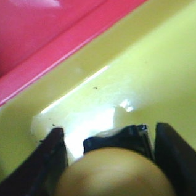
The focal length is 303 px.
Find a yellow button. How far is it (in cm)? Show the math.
Pixel: (116, 188)
Opposite edges: (58, 184), (171, 184)
Span in pixels = 171 - 58 = 113 px
Physical span ~ 3.2 cm
Distance = focal length * physical span / span in pixels = 303 * 3.2 / 113 = 8.6 cm
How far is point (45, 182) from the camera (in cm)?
8.0
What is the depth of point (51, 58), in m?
0.177
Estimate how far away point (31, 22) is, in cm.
21.4
